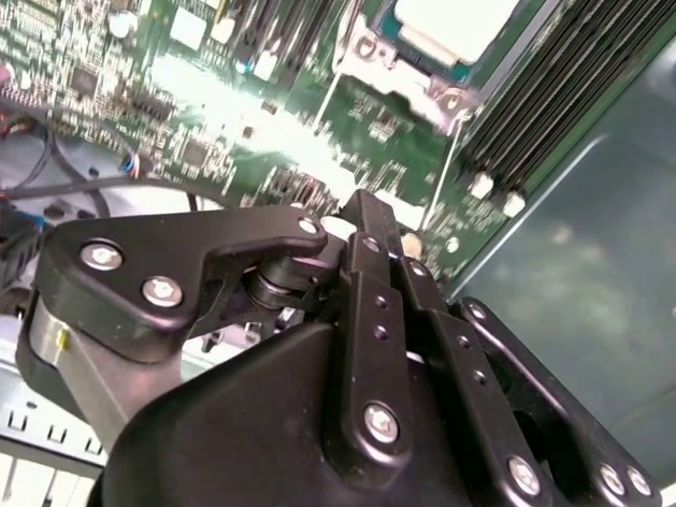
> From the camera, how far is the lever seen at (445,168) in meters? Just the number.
0.219
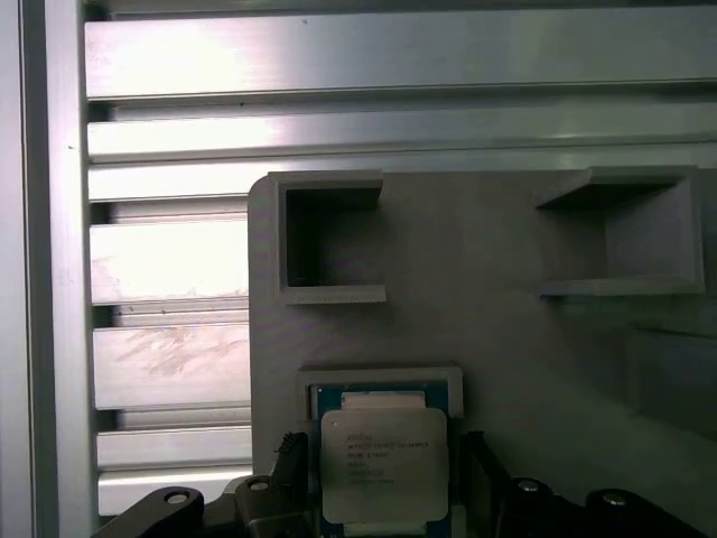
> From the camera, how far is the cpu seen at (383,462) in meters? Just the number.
0.148
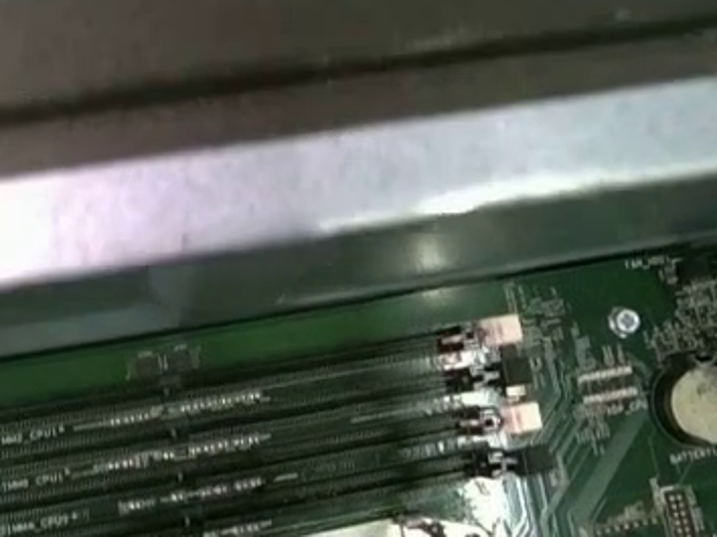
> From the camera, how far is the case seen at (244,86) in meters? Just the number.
0.051
